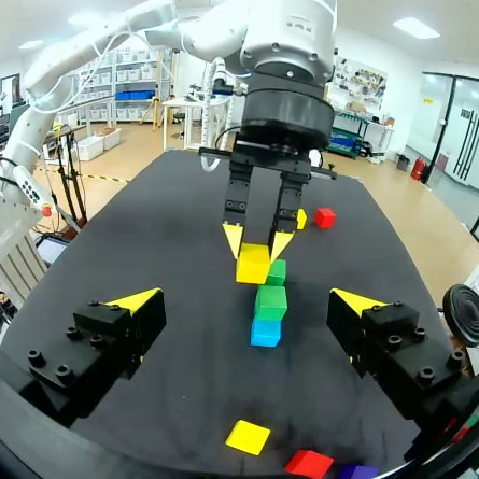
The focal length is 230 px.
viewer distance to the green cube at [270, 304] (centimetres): 23
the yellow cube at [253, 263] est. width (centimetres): 3
